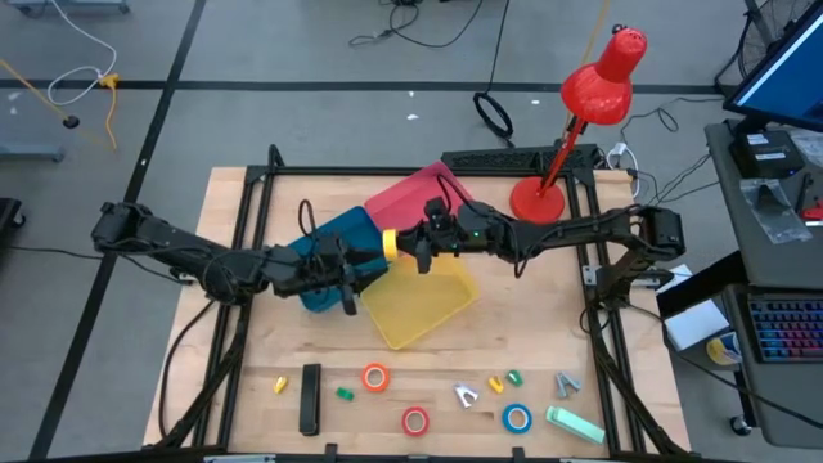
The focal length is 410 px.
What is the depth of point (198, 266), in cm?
85.2
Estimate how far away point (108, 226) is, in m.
0.69
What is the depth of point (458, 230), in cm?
78.3
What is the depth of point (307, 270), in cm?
74.5
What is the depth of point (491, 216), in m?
0.71
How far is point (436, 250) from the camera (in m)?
0.79
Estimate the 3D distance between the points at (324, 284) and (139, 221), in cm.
34.8
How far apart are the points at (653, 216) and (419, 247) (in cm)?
40.0
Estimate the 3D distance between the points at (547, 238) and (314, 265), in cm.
42.4
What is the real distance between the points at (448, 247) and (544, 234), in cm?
17.8
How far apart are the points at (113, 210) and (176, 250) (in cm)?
13.5
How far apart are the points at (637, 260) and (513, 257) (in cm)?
22.9
